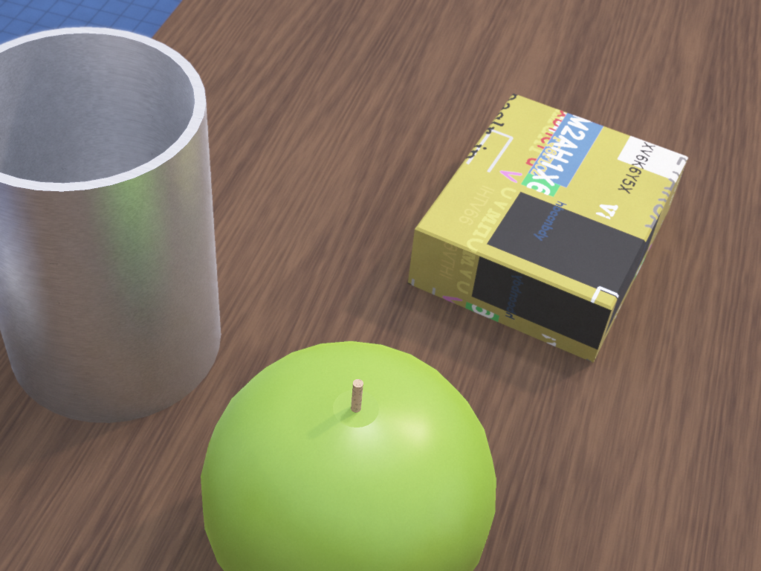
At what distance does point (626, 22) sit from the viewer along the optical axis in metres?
0.51

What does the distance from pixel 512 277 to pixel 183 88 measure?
0.13 metres

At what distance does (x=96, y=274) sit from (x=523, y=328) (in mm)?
153

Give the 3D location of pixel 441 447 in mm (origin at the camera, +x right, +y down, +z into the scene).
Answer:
(15, 40, 265)

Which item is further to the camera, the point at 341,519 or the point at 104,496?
the point at 104,496

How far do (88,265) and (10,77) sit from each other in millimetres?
65

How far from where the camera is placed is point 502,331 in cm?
38.0

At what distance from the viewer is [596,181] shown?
0.39m

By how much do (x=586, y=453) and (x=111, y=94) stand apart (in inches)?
7.35

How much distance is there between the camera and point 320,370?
275 millimetres

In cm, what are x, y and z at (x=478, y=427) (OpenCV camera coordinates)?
(2.6, 3.7, 28.5)

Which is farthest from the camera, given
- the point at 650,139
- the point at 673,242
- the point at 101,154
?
the point at 650,139

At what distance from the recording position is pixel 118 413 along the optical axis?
1.117 feet

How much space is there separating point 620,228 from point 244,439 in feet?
0.56

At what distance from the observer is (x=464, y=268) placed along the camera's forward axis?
372 mm

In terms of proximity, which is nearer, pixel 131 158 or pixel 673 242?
pixel 131 158

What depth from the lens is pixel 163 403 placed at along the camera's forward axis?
34.6 centimetres

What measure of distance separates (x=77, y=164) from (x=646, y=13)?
0.976 feet

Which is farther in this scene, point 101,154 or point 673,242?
point 673,242

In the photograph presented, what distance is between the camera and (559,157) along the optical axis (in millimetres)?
400

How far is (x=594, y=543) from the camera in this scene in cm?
32.7

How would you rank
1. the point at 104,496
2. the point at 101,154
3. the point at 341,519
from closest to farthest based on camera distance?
the point at 341,519 < the point at 104,496 < the point at 101,154

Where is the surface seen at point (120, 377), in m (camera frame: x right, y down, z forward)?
(-0.079, 0.028, 0.328)
